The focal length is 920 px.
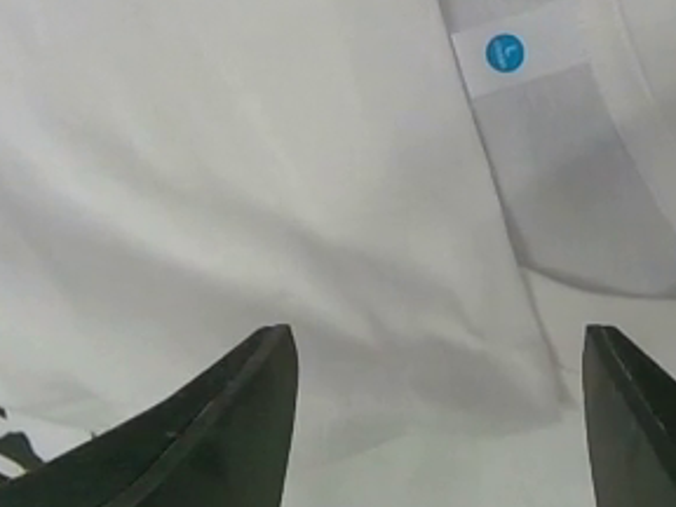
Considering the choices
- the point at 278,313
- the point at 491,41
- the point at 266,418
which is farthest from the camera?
the point at 278,313

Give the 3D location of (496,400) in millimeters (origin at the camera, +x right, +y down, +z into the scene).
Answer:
(40, 36, 227)

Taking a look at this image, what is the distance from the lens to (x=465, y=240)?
21.9cm

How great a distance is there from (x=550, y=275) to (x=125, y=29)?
0.118 m

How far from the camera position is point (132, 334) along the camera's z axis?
0.250 meters

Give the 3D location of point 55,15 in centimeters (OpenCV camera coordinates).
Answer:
(-6.8, -5.8, 23.3)

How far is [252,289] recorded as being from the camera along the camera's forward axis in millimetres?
238

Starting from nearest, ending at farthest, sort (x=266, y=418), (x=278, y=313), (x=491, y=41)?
(x=266, y=418), (x=491, y=41), (x=278, y=313)

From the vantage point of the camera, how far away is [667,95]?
0.198m

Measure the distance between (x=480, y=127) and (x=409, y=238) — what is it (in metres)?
0.032

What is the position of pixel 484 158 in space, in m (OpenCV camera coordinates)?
(0.035, -0.022, 0.214)

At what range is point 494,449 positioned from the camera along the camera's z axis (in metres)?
0.230

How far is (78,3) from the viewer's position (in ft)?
0.758

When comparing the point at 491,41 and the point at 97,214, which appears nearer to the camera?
the point at 491,41

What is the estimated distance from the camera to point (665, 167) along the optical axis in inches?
7.95

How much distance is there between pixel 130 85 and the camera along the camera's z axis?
232 millimetres

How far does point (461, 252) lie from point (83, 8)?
109 mm

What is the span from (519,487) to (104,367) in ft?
0.371

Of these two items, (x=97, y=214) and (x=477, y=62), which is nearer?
(x=477, y=62)

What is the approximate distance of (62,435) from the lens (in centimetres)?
26.3

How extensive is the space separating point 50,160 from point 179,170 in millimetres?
34

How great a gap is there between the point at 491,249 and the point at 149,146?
88 mm

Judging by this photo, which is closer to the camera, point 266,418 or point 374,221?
point 266,418
